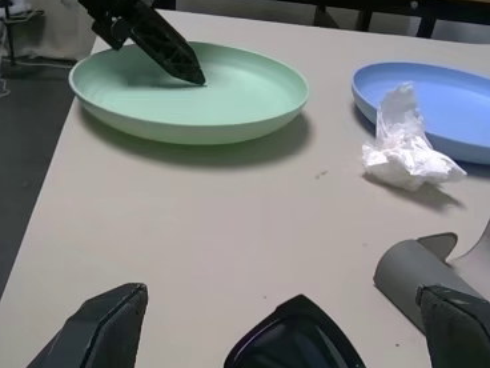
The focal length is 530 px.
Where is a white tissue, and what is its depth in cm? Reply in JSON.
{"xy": [401, 158], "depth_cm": 35.8}
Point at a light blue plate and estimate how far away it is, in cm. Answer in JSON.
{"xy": [481, 120], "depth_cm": 47.8}
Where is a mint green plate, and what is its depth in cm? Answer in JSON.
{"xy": [253, 94], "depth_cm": 46.9}
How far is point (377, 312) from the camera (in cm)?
26.3
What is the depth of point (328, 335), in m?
0.22
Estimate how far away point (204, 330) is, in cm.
23.7
